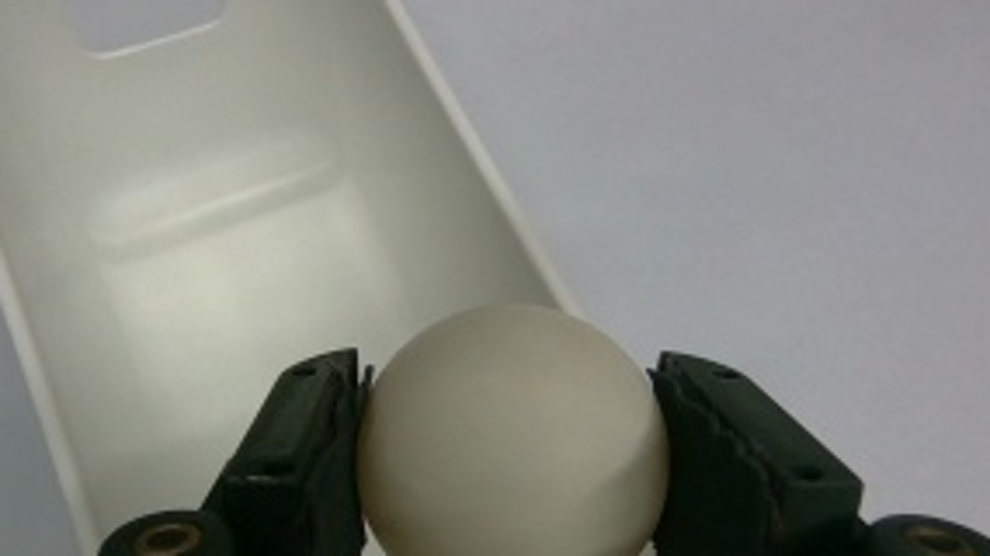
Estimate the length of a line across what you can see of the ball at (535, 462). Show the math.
Actual span: about 3.7 cm
Edge pixels: (359, 462), (665, 462)
Span in the image = 665 - 359 = 306 px
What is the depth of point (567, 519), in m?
0.08
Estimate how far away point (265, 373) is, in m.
0.23
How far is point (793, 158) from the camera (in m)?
0.28
